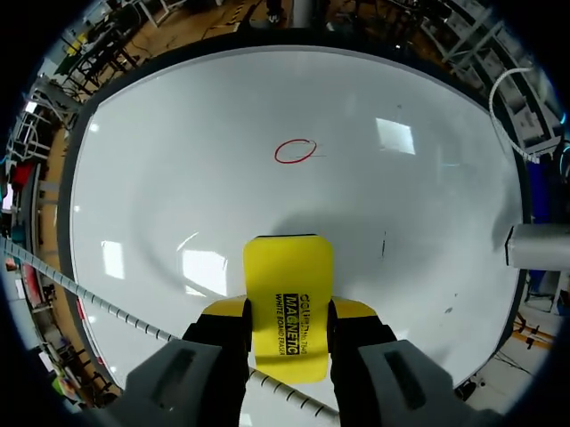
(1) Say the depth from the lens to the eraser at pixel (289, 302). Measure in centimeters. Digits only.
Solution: 9.0
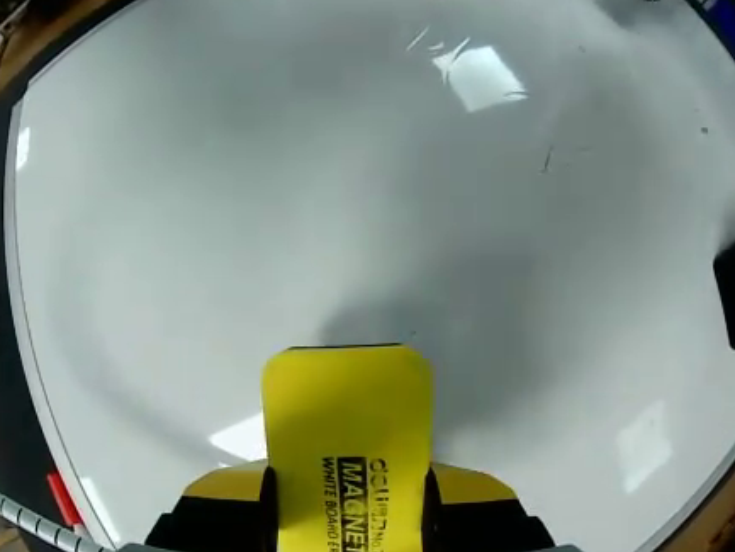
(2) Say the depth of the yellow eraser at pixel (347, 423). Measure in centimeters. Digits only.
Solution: 8.8
